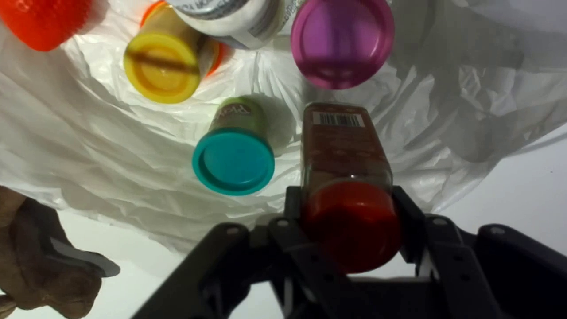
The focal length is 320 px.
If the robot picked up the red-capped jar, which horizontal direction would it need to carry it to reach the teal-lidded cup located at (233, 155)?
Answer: left
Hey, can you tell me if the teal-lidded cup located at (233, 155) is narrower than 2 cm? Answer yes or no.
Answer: No
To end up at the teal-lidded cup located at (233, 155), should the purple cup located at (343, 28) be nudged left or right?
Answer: left
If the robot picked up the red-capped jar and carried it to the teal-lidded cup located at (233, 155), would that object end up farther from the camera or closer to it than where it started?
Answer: farther
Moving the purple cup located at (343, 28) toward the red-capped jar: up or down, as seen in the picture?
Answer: down
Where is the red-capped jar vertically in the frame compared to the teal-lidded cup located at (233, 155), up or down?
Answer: down
